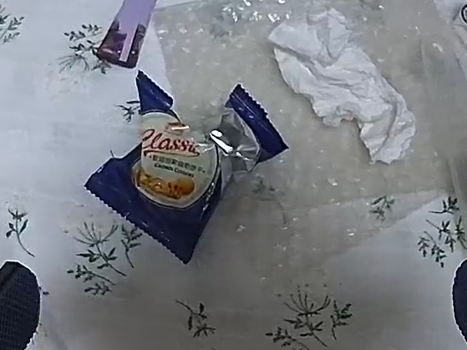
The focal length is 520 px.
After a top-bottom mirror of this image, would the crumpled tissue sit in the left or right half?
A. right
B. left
A
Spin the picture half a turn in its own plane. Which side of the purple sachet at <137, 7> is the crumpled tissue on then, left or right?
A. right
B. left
B
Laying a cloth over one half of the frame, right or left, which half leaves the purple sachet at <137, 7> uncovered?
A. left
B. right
B
